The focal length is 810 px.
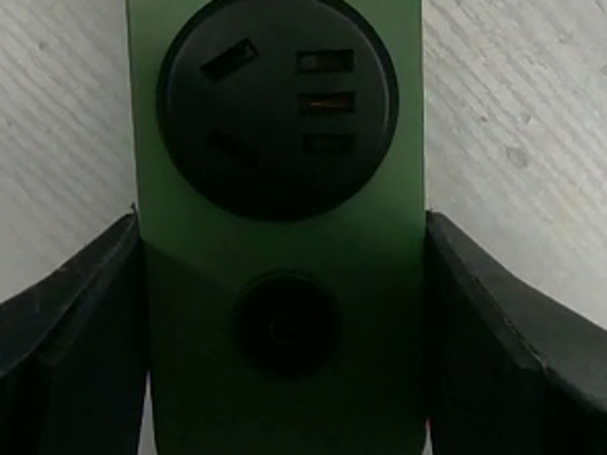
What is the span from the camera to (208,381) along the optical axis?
13.4 cm

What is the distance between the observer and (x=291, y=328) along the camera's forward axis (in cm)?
13.1

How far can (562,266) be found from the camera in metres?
0.161

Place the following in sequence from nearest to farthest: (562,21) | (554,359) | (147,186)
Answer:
(554,359), (147,186), (562,21)

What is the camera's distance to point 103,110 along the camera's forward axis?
0.154 metres

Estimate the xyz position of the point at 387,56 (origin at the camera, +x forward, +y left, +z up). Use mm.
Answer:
(124, -13, 27)

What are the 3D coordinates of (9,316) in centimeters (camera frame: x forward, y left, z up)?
(9.7, 3.5, -1.0)

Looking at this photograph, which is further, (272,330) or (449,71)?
(449,71)

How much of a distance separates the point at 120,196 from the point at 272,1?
2.21 inches

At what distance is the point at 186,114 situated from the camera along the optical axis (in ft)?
0.401

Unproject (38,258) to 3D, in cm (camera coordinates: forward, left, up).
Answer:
(15.9, 5.2, -0.6)

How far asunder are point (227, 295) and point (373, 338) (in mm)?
25

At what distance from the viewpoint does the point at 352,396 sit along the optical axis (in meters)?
0.135

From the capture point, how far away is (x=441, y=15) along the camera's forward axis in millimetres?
152

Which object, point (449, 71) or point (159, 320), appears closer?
point (159, 320)

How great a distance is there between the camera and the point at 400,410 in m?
0.136

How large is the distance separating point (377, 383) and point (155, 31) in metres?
0.066

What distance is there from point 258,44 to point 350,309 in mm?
45

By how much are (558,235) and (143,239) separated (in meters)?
0.082

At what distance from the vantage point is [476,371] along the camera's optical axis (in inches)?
3.78

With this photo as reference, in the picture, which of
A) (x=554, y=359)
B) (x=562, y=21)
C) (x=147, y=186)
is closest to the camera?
(x=554, y=359)
